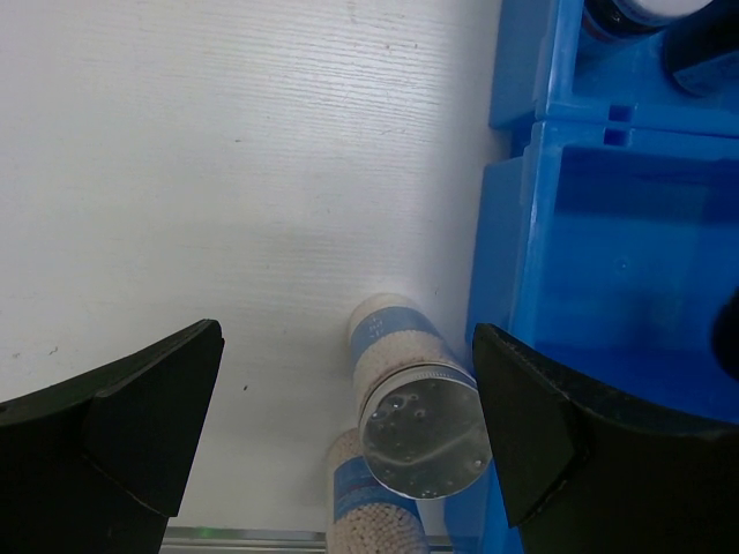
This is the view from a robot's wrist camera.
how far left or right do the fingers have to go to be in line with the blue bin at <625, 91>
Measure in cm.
Around 18.6 centimeters to the right.
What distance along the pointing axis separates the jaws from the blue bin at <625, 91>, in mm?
Around 216 millimeters forward.
